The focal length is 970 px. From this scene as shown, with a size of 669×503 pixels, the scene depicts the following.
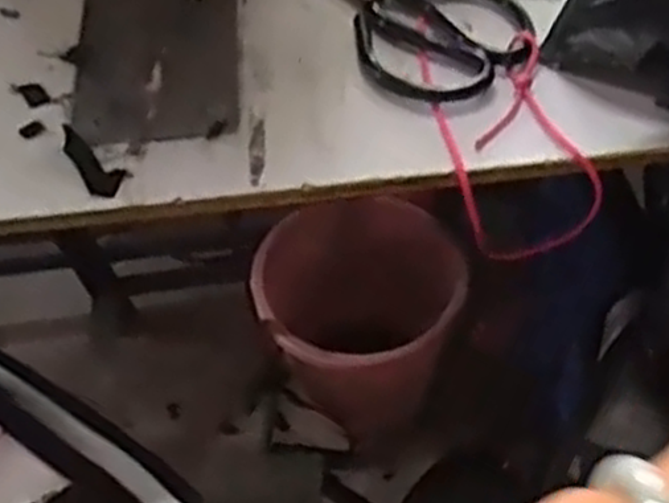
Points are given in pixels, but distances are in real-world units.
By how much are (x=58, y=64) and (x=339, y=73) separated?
0.164 m

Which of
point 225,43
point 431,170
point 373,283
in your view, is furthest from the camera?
point 373,283

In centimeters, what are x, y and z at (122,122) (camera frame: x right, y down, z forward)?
(-11.5, -7.0, 57.0)

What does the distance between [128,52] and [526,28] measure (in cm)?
23.7

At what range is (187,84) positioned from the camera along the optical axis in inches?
23.10

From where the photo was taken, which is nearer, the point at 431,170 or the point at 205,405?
the point at 431,170

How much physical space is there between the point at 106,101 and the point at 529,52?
0.245 meters

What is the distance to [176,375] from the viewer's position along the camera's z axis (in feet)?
3.917

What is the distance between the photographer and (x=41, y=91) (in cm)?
59.5

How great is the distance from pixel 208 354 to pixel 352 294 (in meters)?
0.197

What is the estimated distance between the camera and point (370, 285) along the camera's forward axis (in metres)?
1.137

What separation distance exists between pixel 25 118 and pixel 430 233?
60.2cm

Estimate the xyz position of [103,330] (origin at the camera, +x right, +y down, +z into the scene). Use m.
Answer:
(-0.268, 0.096, 1.193)

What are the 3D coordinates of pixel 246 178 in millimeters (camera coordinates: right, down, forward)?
(-46, -39, 546)

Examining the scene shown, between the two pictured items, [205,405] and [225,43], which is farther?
[205,405]

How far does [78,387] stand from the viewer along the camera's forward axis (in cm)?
119.4

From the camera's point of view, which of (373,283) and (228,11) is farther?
(373,283)

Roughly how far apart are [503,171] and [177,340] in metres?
0.719

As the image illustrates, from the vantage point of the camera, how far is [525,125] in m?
0.553

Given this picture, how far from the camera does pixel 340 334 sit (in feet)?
3.818

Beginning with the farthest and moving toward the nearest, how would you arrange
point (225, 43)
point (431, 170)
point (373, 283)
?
point (373, 283) → point (225, 43) → point (431, 170)

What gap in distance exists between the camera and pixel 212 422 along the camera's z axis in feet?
3.941

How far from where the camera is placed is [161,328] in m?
1.185
